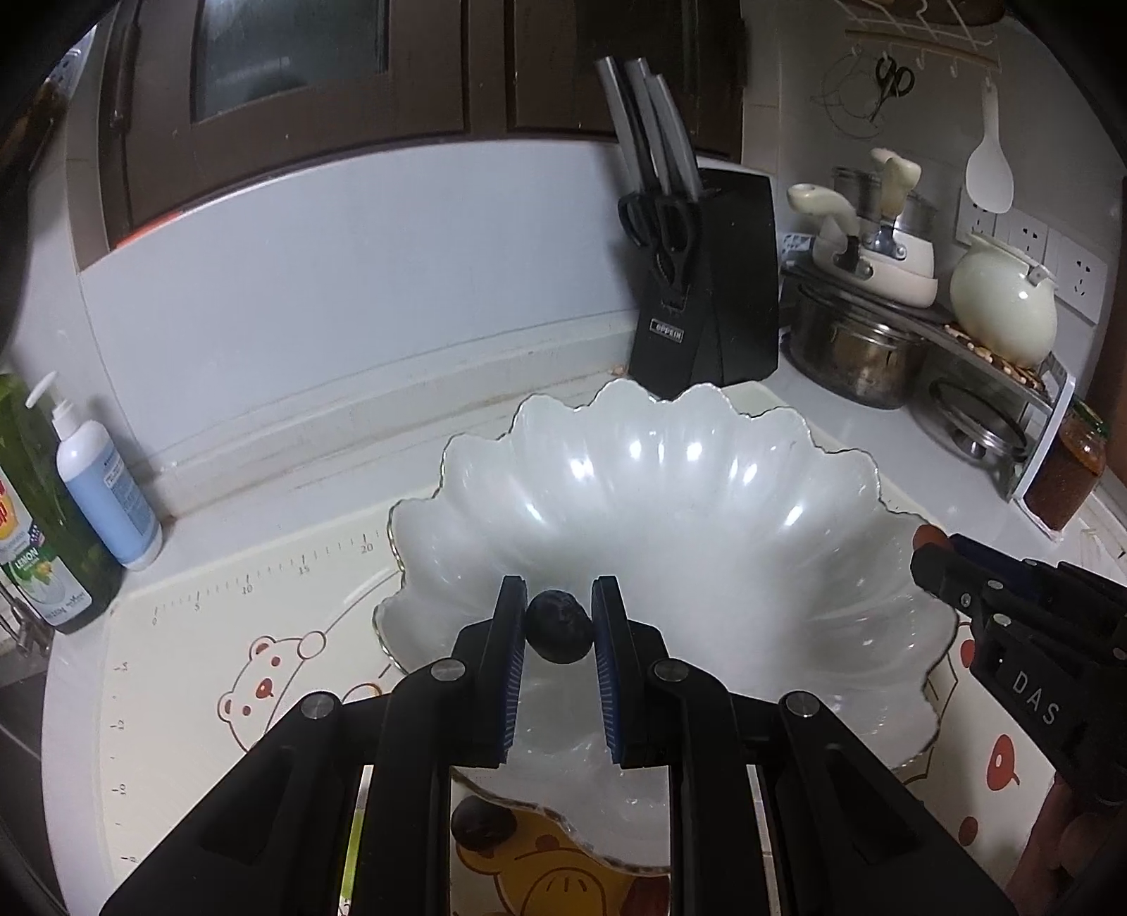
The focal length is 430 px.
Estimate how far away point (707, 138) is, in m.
0.426
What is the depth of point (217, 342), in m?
0.258
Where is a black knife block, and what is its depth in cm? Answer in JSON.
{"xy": [712, 296], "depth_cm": 33.7}
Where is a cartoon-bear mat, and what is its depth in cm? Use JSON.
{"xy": [282, 677], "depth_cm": 19.5}
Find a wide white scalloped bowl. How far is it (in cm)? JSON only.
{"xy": [705, 452], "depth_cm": 28.8}
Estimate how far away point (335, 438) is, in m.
0.351
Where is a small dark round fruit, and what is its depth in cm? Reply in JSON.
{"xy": [561, 626], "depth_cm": 11.0}
